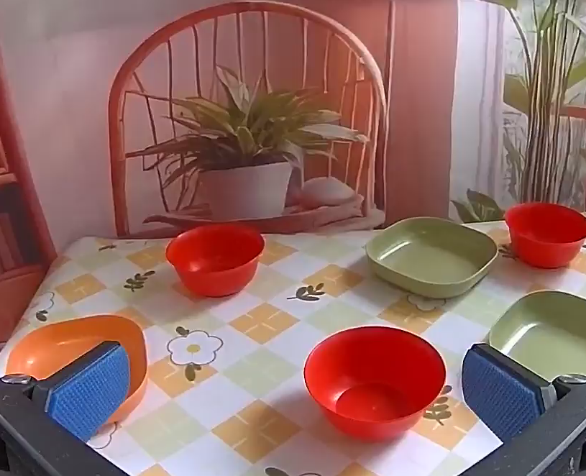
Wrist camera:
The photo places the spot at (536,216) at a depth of 26.7 in.
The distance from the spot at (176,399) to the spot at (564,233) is 20.7 in.
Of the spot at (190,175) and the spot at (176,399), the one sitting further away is the spot at (190,175).
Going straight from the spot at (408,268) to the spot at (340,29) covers 13.4 in.
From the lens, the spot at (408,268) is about 25.7 in away.
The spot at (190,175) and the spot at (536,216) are 19.8 in apart.
